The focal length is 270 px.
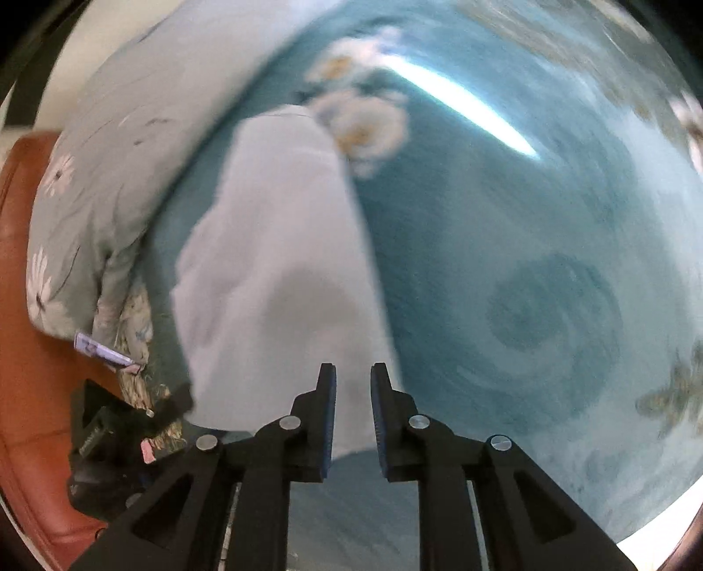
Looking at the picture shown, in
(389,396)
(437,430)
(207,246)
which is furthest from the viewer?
(207,246)

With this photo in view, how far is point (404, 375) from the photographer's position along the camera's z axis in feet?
0.572

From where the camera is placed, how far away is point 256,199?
8.47 inches

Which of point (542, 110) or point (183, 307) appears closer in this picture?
point (542, 110)

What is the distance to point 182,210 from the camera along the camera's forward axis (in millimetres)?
282

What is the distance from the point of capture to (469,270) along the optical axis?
0.150 m

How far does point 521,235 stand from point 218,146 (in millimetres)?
304

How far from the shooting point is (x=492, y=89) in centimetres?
12.1

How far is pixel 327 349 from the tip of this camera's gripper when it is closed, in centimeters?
6.6

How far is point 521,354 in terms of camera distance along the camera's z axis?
0.138 m

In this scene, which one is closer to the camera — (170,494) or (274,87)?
(170,494)

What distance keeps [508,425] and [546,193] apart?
0.148 metres

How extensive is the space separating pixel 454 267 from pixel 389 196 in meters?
0.062

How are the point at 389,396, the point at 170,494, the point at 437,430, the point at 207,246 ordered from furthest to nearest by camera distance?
the point at 207,246
the point at 389,396
the point at 437,430
the point at 170,494

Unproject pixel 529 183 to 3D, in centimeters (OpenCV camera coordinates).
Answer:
(10.8, -7.1, 12.5)

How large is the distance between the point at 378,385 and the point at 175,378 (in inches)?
13.96

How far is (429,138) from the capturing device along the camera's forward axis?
149 mm

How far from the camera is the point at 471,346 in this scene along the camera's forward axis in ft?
0.501

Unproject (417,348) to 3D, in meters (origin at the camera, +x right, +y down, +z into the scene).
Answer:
(0.044, 0.030, 0.169)

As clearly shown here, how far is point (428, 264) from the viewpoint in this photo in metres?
0.161

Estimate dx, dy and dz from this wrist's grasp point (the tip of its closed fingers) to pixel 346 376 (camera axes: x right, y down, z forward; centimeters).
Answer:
(-0.4, 1.6, 5.7)

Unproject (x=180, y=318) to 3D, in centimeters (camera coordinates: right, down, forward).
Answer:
(-21.3, 2.0, 29.3)

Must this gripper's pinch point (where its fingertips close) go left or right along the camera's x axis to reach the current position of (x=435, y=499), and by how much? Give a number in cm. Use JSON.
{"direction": "right", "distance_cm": 1.9}

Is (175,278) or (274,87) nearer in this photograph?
(274,87)

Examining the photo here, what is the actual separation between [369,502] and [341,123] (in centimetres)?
32.0

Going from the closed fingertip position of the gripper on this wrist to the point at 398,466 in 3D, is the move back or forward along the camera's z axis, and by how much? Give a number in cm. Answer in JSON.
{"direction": "back", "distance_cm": 6.3}

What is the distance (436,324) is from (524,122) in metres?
0.148
